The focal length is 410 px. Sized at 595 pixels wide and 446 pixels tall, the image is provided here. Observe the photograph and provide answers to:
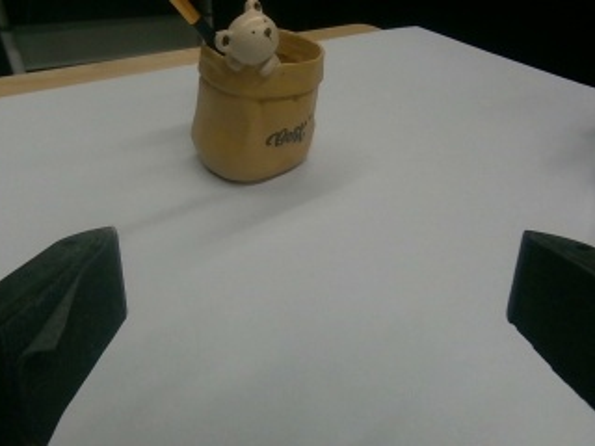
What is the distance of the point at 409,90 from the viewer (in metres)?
0.433

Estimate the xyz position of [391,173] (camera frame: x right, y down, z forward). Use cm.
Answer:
(6.8, -3.6, 30.0)

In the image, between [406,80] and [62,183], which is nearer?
[62,183]

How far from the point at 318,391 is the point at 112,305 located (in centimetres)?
10.9

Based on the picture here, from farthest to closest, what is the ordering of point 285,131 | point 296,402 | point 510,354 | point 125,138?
point 125,138 → point 285,131 → point 510,354 → point 296,402

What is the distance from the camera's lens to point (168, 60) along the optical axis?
18.43 inches

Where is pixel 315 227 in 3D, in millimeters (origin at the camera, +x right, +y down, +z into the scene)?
(10, 3, 243)

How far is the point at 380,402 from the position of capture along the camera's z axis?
165mm

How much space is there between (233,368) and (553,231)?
226 millimetres

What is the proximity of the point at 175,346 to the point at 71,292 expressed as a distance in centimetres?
11.3

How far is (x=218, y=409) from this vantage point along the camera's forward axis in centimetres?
15.4

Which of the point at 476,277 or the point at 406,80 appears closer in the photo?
the point at 476,277

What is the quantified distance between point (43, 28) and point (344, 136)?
1.535m

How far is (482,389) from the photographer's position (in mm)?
176

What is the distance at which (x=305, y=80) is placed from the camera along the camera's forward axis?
0.241 m

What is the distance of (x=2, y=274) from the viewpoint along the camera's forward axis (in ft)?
0.613

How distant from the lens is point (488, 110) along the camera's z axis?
1.354 ft

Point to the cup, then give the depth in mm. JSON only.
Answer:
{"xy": [261, 116], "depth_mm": 236}
